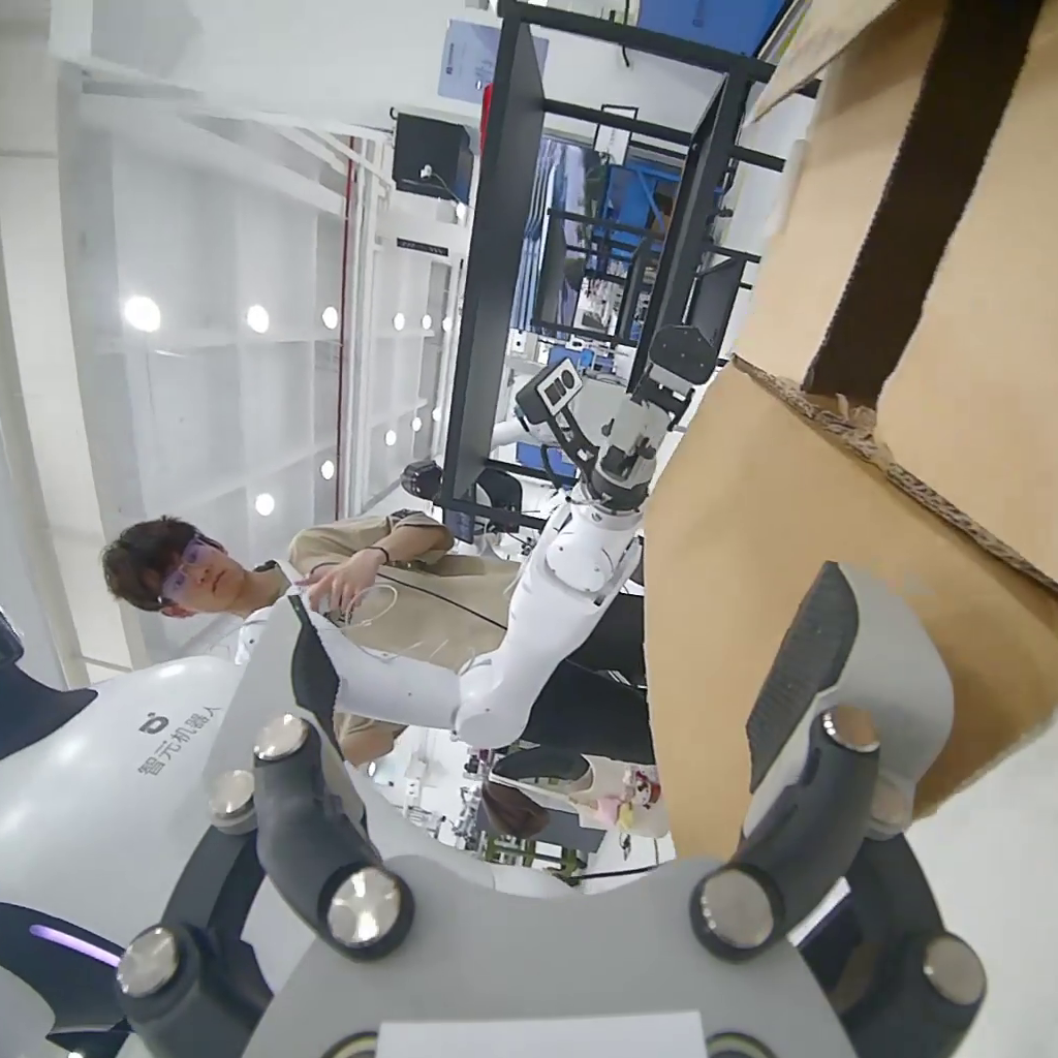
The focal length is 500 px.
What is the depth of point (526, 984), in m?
0.06
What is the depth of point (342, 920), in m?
0.06
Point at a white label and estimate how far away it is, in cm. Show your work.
Location: (615, 1051)
Edges: (377, 1051), (706, 1051)
Apparent span = 706 - 377 = 329 px
True span ≈ 3.9 cm
Distance = focal length · true span / apparent span = 500 · 3.9 / 329 = 5.9 cm
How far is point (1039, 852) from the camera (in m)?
0.21
